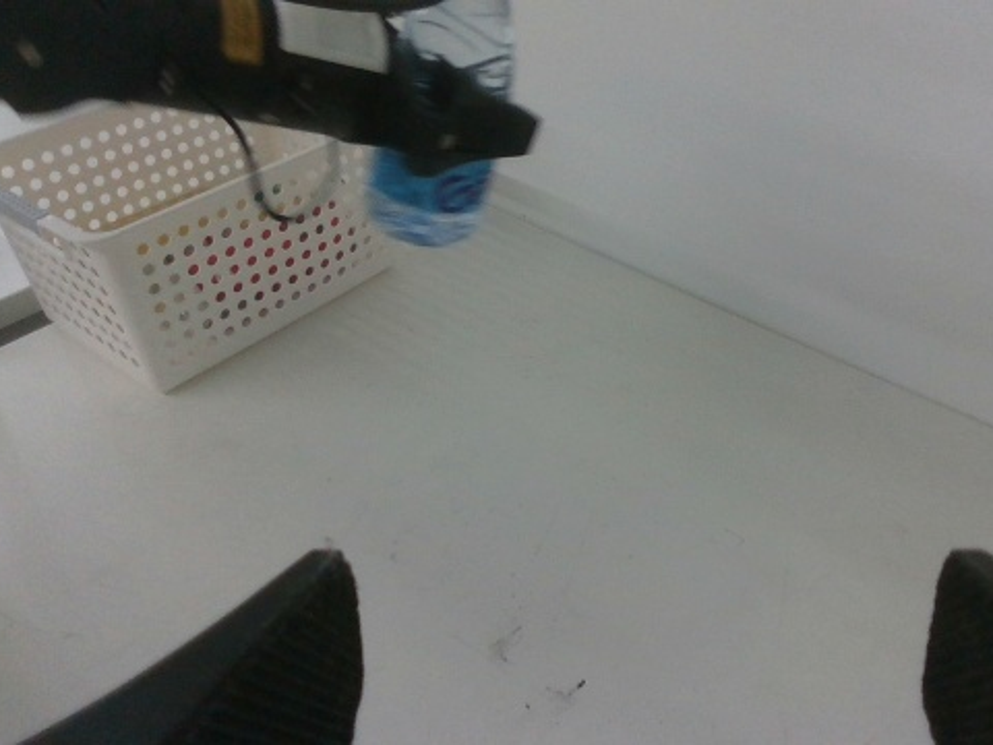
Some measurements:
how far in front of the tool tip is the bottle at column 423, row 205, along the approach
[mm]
357 mm in the pointing direction.
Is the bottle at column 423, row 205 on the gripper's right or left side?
From what I can see, left.
